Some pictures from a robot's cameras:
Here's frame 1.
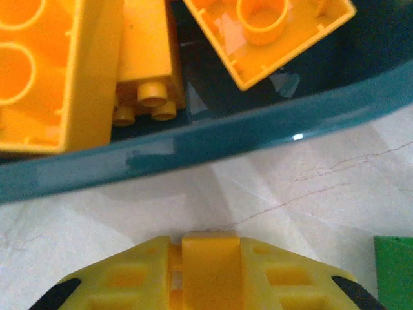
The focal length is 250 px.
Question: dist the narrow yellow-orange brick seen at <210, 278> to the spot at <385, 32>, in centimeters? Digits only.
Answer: 8.9

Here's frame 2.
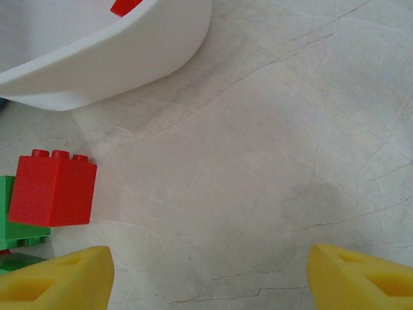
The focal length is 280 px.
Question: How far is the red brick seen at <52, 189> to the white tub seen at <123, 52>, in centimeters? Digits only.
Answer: 8.3

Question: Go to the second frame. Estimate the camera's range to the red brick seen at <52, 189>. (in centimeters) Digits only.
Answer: 15.2

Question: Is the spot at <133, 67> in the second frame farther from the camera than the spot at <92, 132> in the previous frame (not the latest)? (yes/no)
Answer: Yes.

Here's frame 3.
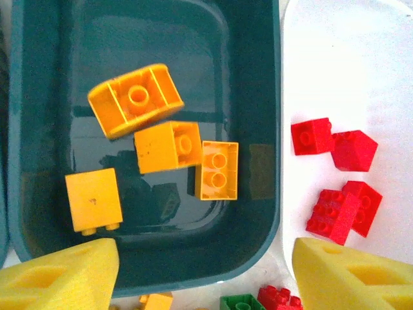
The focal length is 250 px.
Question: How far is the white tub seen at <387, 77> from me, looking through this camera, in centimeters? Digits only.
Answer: 25.9

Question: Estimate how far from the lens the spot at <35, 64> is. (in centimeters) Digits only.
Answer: 15.0

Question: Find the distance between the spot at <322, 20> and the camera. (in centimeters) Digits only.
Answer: 23.7

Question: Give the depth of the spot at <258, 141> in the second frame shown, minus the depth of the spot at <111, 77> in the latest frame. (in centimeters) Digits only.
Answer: -5.5

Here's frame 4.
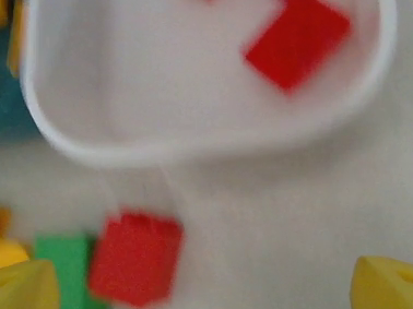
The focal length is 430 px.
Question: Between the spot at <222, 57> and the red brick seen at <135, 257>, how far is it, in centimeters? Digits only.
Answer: 11.7

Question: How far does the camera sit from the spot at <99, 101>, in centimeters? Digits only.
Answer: 24.7

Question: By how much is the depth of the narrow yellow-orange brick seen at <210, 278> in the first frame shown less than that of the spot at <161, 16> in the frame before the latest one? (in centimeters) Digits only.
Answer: 13.7

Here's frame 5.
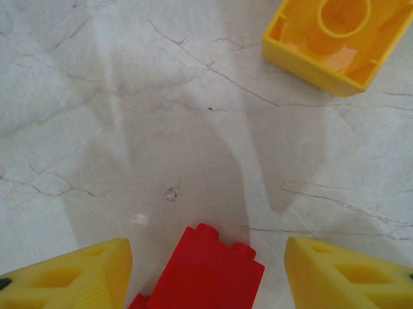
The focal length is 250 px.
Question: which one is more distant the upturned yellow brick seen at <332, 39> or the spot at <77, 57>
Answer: spot at <77, 57>

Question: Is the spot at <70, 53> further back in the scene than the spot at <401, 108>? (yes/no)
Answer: Yes.

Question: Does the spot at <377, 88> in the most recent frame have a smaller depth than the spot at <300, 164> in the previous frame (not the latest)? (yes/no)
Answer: Yes.

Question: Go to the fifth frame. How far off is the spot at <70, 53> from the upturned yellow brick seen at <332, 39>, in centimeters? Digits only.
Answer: 10.2

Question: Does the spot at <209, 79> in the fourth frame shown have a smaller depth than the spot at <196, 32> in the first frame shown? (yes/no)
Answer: No.

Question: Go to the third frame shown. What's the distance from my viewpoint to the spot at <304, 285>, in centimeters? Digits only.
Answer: 8.4

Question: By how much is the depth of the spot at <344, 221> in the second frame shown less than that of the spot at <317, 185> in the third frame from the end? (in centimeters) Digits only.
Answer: 12.9

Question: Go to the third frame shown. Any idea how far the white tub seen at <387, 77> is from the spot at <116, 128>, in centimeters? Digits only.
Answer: 27.2

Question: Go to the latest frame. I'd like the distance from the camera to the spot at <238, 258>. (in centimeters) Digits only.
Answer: 9.1

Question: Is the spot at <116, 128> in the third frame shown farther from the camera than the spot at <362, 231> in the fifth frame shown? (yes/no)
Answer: Yes.

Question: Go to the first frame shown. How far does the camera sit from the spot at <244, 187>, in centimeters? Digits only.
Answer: 9.9

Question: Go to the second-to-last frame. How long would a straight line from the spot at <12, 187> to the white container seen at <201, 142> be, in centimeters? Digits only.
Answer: 16.6

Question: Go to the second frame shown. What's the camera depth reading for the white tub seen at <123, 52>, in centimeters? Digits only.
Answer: 13.0

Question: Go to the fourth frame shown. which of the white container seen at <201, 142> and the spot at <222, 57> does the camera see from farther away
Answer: spot at <222, 57>

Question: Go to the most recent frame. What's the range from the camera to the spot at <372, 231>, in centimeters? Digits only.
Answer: 9.2

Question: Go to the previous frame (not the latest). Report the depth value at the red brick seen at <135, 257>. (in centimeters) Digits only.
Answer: 20.6

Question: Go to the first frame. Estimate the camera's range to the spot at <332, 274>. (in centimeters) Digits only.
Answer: 6.4

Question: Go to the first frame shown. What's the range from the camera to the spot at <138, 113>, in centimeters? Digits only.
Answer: 9.8

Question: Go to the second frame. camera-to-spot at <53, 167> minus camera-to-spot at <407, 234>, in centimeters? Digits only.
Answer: 3.2

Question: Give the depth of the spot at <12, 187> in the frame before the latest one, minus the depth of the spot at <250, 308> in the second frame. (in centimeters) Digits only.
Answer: 13.7

